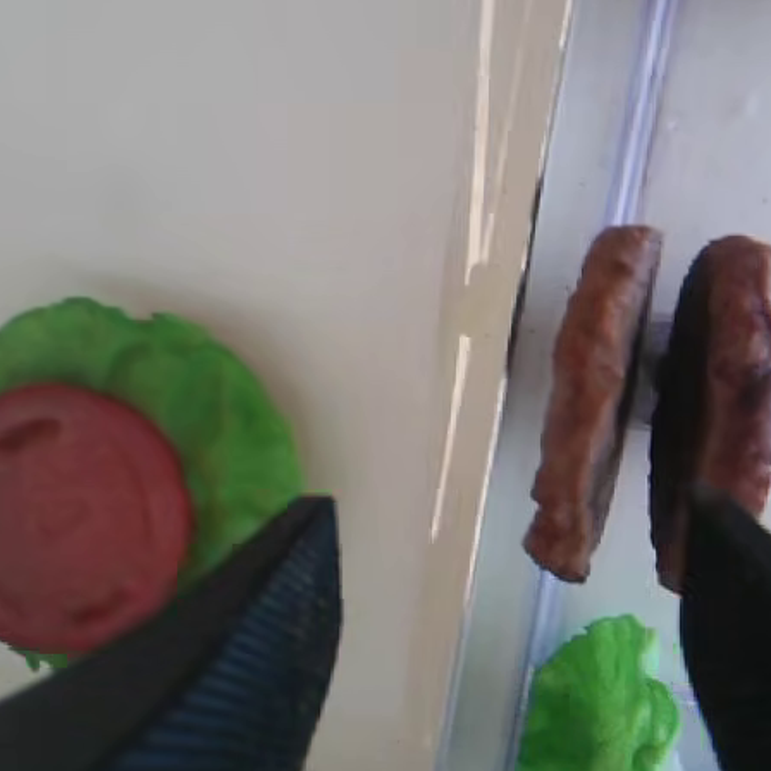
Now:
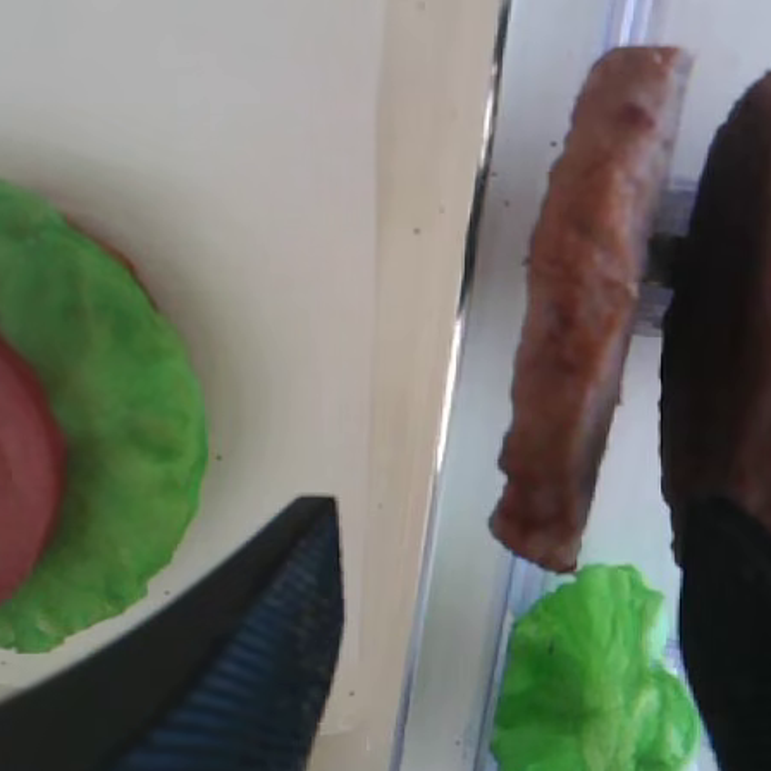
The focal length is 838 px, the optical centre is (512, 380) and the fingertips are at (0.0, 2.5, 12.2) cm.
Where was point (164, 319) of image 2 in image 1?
[281, 416]
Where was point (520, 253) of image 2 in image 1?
[547, 353]
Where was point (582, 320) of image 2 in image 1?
[588, 390]
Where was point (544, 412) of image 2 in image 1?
[564, 449]
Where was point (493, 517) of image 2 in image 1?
[526, 538]
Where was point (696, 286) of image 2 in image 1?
[673, 386]
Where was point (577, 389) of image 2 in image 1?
[585, 432]
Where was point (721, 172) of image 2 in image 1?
[685, 306]
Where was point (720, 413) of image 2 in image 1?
[684, 459]
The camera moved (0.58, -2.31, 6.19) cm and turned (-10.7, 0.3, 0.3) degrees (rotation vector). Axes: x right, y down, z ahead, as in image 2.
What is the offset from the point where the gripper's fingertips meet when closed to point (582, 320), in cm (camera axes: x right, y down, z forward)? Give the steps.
Same point in image 1: (588, 390)
Lens distortion: small
Without the rotation = (588, 390) rotated by (10.7, -0.3, -0.3) degrees = (584, 232)
Parallax in y = 232 − 320 = -88 px
Pixels from centre = 232 − 380 = -148 px
Depth = (focal length × move down − pixels from centre × move ahead) / parallax = (838 × (-2.31) − (-148) × 6.19) / (-88) = (-1935.78 − (-916.12)) / (-88) = -1019.66 / (-88) = 11.6 cm
Right of the camera = (x − centre x) × depth / focal length = (582 − 512) × 11.6 / 838 = 1.0 cm
Down from the camera = (y − centre y) × depth / focal length = (320 − 380) × 11.6 / 838 = -0.8 cm
From the fingertips = (right, down, depth) − fingertips = (1.0, -0.8, 11.6) − (0.0, 2.5, 12.2) = (1.0, -3.3, -0.6) cm
If I closed now, would that point be between the fingertips? no
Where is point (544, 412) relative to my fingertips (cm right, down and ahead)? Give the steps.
Same point in image 1: (564, 449)
Lens distortion: small
Without the rotation = (564, 449) rotated by (10.7, -0.3, -0.3) degrees = (560, 292)
Parallax in y = 292 − 412 = -120 px
Pixels from centre = 292 − 380 = -88 px
Depth = (focal length × move down − pixels from centre × move ahead) / parallax = (838 × (-2.31) − (-88) × 6.19) / (-120) = (-1935.78 − (-544.72)) / (-120) = -1391.06 / (-120) = 11.6 cm
Right of the camera = (x − centre x) × depth / focal length = (544 − 512) × 11.6 / 838 = 0.4 cm
Down from the camera = (y − centre y) × depth / focal length = (412 − 380) × 11.6 / 838 = 0.4 cm
From the fingertips = (right, down, depth) − fingertips = (0.4, 0.4, 11.6) − (0.0, 2.5, 12.2) = (0.4, -2.1, -0.6) cm
If I closed now, would that point be between the fingertips? no
